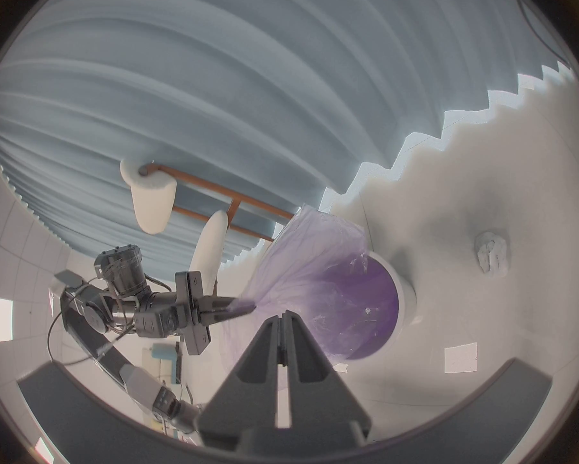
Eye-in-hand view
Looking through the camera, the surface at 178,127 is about 39.6 cm away.
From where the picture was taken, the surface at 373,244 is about 52.8 cm away.
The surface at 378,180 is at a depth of 57.5 cm.
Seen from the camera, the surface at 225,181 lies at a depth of 58.0 cm.
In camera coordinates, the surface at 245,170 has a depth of 54.1 cm.
